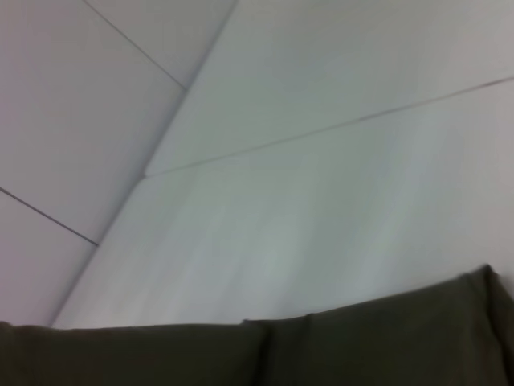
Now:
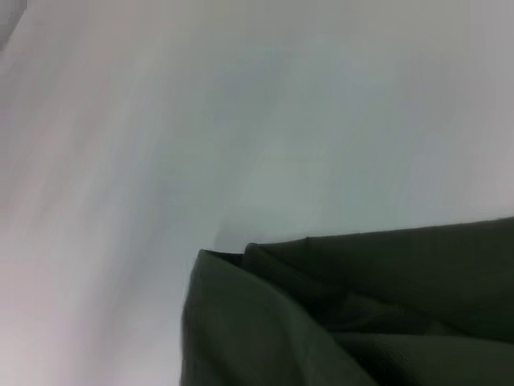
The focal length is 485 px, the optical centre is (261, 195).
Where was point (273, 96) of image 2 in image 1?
[292, 232]
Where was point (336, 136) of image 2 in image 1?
[332, 253]
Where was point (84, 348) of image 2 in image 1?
out of view
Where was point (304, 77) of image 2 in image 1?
[312, 217]
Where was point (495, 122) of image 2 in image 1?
[429, 229]
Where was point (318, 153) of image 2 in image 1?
[321, 266]
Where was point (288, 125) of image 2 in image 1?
[302, 250]
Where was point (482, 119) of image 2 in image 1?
[421, 228]
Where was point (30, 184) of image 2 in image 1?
[125, 323]
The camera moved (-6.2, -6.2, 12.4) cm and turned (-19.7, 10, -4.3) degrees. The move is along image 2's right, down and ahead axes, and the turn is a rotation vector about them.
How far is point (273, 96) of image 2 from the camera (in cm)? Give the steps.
Same point in image 1: (292, 232)
Lens distortion: small
Without the rotation = (292, 232) rotated by (19.7, -10, 4.3) degrees = (209, 61)
Parallax in x = 209 - 273 = -64 px
Pixels from centre = 209 - 261 = -52 px
Depth = (focal length × move right - pixels from centre × move ahead) / parallax = (485 × (-6.2) - (-52) × 12.4) / (-64) = (-3007 - (-644.8)) / (-64) = -2362.2 / (-64) = 36.9 cm
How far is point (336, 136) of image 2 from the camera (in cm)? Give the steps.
Same point in image 1: (332, 253)
Lens distortion: small
Without the rotation = (332, 253) rotated by (19.7, -10, 4.3) degrees = (248, 86)
Parallax in x = 248 - 336 = -88 px
Pixels from centre = 248 - 261 = -13 px
Depth = (focal length × move right - pixels from centre × move ahead) / parallax = (485 × (-6.2) - (-13) × 12.4) / (-88) = (-3007 - (-161.2)) / (-88) = -2845.8 / (-88) = 32.3 cm
